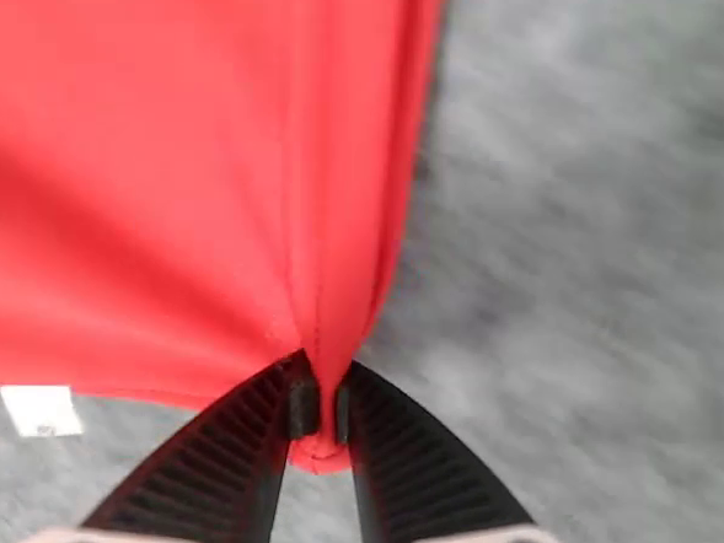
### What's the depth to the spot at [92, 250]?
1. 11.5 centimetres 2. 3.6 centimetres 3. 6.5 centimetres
1. 11.5 centimetres

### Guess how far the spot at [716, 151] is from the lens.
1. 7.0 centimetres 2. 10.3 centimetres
2. 10.3 centimetres

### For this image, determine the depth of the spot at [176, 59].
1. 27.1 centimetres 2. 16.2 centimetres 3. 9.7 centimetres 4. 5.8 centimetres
3. 9.7 centimetres

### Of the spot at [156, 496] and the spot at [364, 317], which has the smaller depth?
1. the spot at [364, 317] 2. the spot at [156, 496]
2. the spot at [156, 496]

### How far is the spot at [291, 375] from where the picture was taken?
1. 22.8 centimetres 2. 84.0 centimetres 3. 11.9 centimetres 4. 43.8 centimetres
3. 11.9 centimetres

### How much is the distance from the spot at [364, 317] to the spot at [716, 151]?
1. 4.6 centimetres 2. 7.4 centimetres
2. 7.4 centimetres

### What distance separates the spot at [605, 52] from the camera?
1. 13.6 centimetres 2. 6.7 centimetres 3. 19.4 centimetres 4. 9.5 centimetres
4. 9.5 centimetres

